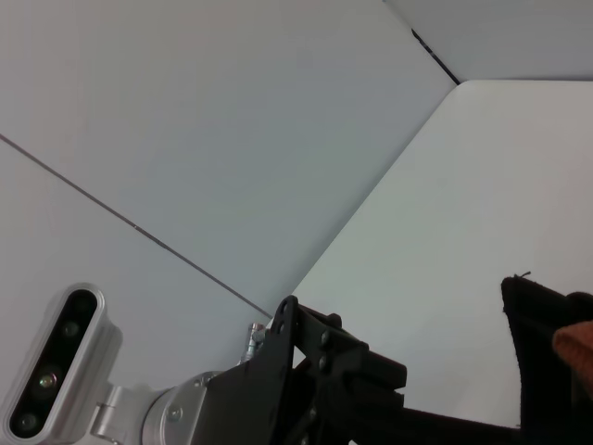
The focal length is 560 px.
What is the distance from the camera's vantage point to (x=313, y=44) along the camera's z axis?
66.6cm

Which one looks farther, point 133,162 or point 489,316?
point 133,162

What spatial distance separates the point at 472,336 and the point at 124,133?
1.359ft

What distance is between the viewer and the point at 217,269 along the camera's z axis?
697mm

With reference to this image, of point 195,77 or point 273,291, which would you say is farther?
point 273,291

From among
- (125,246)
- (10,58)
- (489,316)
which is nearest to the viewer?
(489,316)

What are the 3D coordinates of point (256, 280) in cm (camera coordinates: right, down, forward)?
(-6.0, 7.2, 72.1)

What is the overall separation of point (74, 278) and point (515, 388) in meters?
0.474

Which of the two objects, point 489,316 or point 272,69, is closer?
point 489,316

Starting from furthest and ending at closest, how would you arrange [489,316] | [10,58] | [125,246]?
[125,246] → [10,58] → [489,316]

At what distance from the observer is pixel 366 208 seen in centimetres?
71.2

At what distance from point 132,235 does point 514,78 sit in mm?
467

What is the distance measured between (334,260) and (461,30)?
0.991 feet

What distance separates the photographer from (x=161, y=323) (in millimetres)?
689

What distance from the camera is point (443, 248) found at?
21.55 inches

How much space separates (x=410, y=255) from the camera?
0.581m

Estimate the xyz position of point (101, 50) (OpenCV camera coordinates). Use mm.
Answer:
(-209, -180, 588)

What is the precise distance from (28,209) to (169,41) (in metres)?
0.234

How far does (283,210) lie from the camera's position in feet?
2.323

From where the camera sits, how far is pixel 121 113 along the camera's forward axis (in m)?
0.610

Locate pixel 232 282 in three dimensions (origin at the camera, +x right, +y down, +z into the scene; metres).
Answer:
(-0.089, 0.073, 0.708)

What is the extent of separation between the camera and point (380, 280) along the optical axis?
1.958 feet

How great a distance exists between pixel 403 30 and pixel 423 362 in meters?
0.421
